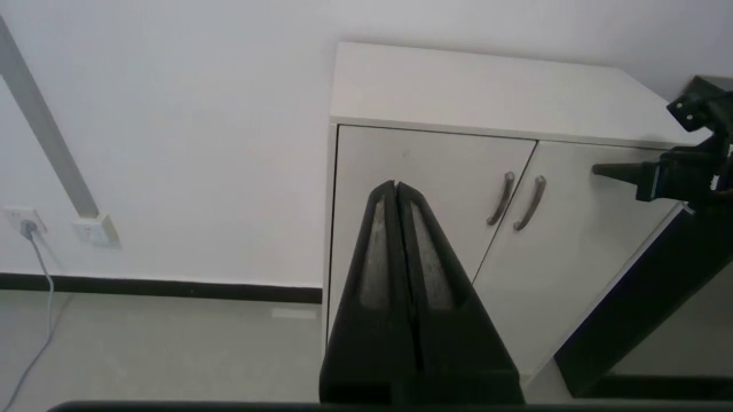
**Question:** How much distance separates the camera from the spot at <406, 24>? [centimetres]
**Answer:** 54.8 centimetres

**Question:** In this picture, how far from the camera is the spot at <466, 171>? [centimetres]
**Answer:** 41.8 centimetres

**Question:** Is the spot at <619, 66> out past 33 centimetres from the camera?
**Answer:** yes

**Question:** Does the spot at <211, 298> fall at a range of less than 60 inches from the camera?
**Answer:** yes

